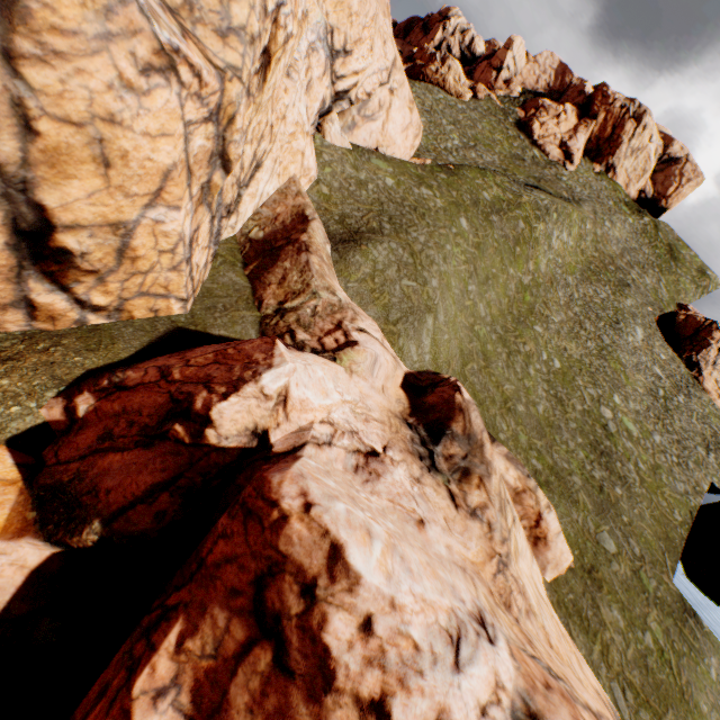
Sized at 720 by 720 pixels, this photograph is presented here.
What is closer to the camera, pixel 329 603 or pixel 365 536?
pixel 329 603

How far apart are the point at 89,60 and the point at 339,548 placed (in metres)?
11.2

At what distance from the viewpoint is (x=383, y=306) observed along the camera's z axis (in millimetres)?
20297

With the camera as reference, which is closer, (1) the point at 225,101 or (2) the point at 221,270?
(1) the point at 225,101

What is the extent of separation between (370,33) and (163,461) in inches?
1077

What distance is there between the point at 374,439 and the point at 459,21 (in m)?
90.3

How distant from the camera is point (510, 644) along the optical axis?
9.20m

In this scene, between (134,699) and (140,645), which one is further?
(140,645)

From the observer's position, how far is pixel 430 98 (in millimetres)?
52875

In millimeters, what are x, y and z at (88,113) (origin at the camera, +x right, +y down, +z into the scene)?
(-6150, -5589, 8148)

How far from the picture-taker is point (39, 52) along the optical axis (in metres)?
7.07

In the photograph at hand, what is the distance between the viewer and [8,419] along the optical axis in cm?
990

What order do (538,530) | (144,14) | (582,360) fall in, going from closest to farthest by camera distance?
(144,14)
(538,530)
(582,360)

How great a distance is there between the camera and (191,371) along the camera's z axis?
36.9ft

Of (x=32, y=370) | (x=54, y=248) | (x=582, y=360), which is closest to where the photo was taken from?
(x=54, y=248)

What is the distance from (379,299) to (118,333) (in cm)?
1251

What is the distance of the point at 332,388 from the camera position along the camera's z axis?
13.4 metres

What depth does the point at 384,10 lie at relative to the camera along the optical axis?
2586 cm

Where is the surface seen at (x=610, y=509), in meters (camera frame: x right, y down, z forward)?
(16.22, 9.66, 23.33)

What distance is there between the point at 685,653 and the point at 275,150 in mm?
33138

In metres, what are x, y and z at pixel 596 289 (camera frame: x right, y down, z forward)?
(28.22, -8.38, 42.91)

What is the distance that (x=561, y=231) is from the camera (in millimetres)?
41219

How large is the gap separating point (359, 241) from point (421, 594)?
734 inches
